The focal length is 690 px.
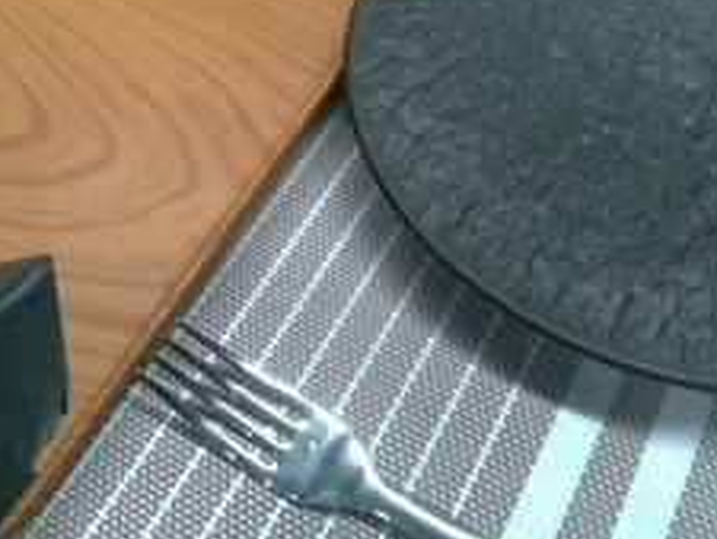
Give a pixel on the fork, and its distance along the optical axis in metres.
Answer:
(304,451), 0.179 metres

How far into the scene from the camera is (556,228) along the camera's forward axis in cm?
19.1

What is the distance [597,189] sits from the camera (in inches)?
7.82

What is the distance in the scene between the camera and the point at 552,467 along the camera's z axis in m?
0.178

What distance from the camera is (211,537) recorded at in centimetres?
17.2

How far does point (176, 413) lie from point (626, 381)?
0.394ft

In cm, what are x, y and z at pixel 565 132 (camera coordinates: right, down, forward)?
(6.2, -4.2, 20.9)

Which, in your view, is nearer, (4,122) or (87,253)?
(87,253)

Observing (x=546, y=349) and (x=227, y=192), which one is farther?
(x=227, y=192)

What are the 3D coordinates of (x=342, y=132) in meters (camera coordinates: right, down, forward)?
(-0.005, -0.045, 0.226)

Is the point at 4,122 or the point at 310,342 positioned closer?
the point at 310,342

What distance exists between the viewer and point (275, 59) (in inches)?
9.34

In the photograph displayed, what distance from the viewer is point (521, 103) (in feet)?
0.699

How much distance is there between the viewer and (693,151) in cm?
20.7

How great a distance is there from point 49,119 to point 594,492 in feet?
0.659

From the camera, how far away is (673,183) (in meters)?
0.201

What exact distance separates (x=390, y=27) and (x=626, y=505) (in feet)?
0.504

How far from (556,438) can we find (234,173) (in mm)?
121
